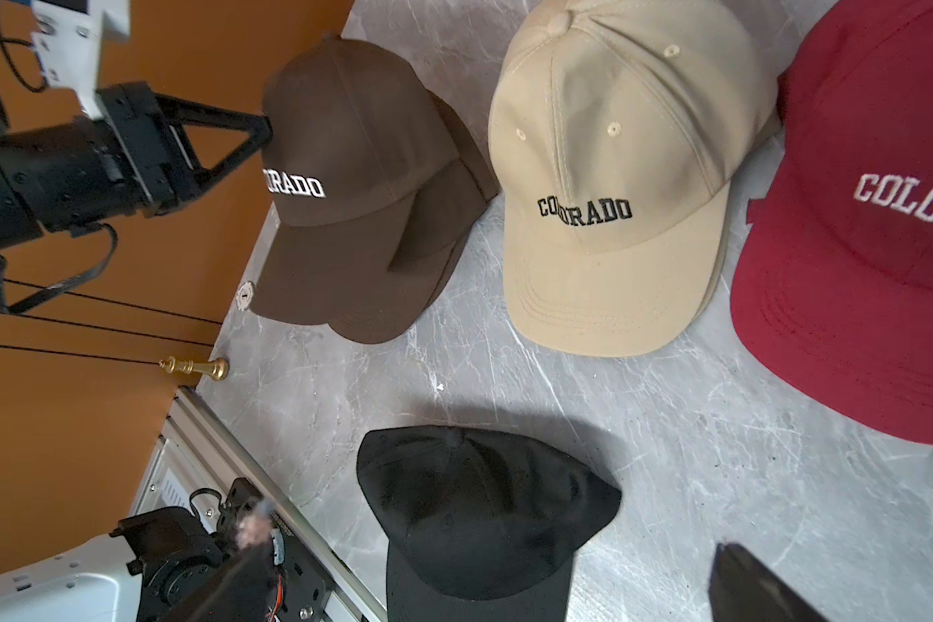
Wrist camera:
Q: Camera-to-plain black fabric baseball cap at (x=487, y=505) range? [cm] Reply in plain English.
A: From the lens, the plain black fabric baseball cap at (x=487, y=505) is about 31.3 cm away.
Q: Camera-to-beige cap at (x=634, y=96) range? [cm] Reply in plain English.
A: From the lens, the beige cap at (x=634, y=96) is about 28.3 cm away.
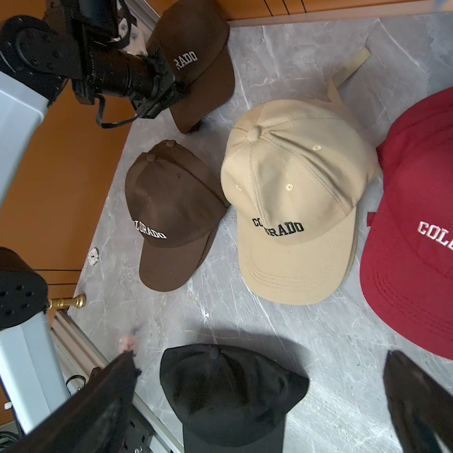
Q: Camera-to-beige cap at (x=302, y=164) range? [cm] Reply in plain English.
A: From the lens, the beige cap at (x=302, y=164) is about 28.1 cm away.
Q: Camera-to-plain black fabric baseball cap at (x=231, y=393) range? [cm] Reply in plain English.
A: From the lens, the plain black fabric baseball cap at (x=231, y=393) is about 31.7 cm away.
